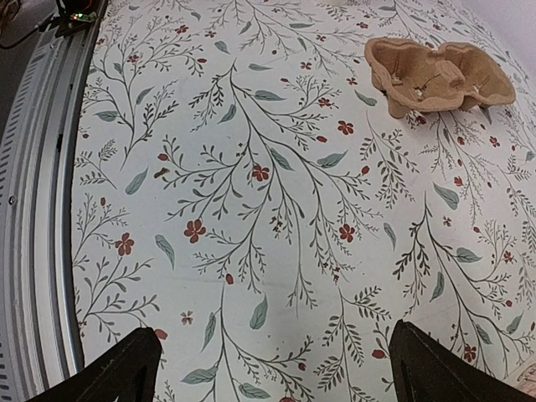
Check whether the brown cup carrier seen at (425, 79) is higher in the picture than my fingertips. Yes.
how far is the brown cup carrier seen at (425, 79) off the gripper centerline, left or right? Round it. It's 0.18 m to the right.
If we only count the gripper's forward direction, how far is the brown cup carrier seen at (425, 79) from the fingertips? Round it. 0.24 m or so.
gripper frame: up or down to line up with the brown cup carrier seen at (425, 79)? Shift up.
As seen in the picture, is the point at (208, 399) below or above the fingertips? The point at (208, 399) appears below the fingertips in the picture.
